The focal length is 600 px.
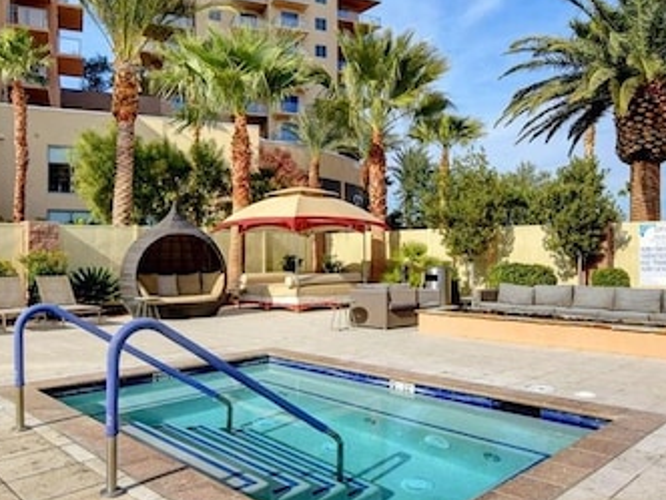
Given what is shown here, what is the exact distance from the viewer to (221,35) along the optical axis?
16514mm

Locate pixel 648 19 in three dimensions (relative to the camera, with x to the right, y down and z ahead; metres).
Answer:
(7.78, -5.67, 14.37)

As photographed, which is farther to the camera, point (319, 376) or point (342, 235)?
point (342, 235)

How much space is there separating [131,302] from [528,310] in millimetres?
8109

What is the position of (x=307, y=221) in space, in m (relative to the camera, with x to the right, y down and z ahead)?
(-0.58, -0.68, 14.36)

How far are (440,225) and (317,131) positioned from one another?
1122 centimetres

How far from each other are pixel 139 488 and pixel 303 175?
89.0 feet

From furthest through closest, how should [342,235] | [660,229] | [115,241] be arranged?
[342,235], [115,241], [660,229]

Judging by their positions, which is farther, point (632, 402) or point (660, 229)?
point (660, 229)

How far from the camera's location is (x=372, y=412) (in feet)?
20.7

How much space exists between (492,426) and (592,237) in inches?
388

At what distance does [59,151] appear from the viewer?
1047 inches

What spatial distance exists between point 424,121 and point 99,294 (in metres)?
15.6

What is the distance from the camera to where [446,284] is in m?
14.2

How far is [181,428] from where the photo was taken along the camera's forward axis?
5.89 m

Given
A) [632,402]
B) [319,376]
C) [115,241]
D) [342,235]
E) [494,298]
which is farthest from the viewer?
[342,235]

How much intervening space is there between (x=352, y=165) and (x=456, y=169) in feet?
66.3

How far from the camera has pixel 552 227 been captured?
1458 cm

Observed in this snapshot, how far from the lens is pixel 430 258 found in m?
19.0

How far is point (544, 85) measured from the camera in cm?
1660

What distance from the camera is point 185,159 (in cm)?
2430

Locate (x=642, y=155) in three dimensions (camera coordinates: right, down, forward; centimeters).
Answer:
(794, -241, 1496)
